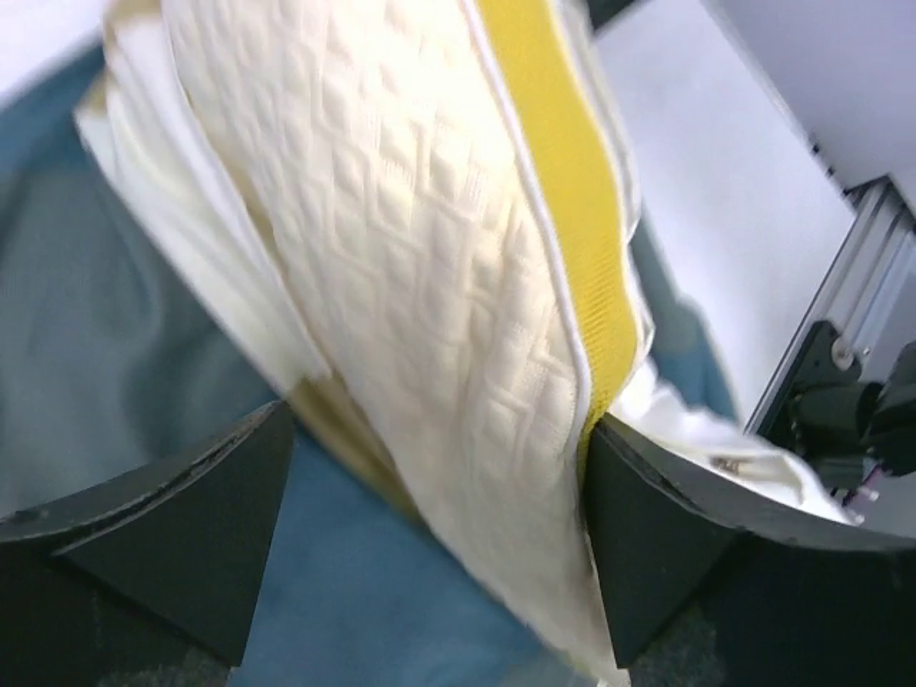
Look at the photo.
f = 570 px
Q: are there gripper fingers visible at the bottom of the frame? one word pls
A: Yes
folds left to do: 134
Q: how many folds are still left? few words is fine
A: 134 folds left
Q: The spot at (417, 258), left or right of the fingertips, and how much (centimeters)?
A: 0.4 cm left.
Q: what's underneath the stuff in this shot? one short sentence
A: A dark blue-teal cloth lies underneath.
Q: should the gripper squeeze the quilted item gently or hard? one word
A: Gently
